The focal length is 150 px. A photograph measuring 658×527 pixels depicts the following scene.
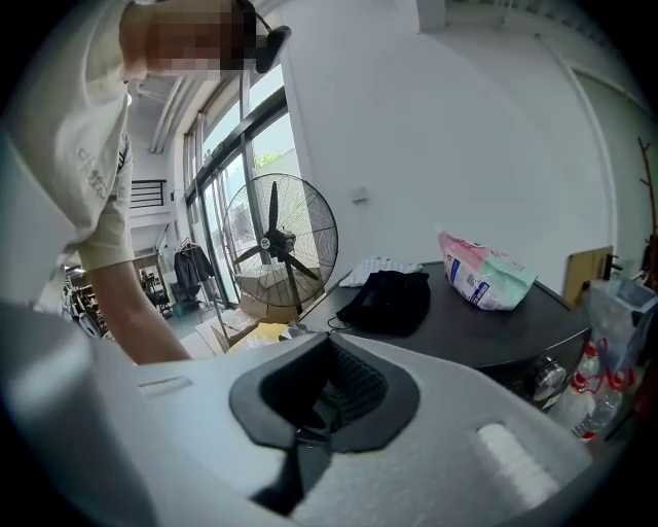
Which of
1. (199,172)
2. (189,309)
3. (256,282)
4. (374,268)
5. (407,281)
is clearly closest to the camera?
(407,281)

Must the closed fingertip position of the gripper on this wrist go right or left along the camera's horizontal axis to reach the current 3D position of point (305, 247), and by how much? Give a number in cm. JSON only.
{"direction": "left", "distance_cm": 13.4}

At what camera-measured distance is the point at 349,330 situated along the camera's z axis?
273 millimetres

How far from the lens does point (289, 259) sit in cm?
83.5

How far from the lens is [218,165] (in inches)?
73.46

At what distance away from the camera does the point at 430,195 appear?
691 millimetres

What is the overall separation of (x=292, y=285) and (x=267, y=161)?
141.2 centimetres

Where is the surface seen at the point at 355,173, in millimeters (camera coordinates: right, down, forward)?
(149, -492, 844)

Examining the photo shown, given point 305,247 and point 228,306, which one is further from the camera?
point 228,306

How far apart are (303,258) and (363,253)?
0.363 meters

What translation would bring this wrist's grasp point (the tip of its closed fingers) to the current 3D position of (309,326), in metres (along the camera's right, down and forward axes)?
(-0.035, 0.094, 0.206)

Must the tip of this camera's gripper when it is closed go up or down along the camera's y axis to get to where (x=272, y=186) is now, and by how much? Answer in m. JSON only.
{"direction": "up", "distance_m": 0.430}

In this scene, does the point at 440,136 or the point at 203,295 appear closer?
the point at 440,136

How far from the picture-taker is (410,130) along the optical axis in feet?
2.100

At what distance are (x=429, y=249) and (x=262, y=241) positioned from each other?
2.940 ft

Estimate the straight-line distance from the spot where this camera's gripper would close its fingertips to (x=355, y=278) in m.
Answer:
0.428

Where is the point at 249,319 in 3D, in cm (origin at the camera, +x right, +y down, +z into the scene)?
(-65.9, 51.1, 114.6)

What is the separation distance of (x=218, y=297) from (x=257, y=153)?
9.297 feet

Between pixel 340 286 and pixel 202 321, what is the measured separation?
298.0cm

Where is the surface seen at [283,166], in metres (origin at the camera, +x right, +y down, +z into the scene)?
(-0.468, -0.917, 1.405)

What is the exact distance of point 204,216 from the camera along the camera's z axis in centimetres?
231.5

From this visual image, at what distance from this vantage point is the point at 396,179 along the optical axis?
75.1cm

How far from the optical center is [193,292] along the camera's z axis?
2.575 metres

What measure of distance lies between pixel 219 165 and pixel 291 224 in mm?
2141

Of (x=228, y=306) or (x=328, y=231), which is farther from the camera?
(x=228, y=306)

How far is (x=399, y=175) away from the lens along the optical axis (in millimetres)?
739

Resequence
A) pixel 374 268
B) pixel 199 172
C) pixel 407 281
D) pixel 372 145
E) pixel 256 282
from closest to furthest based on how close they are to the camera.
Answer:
pixel 407 281, pixel 374 268, pixel 372 145, pixel 256 282, pixel 199 172
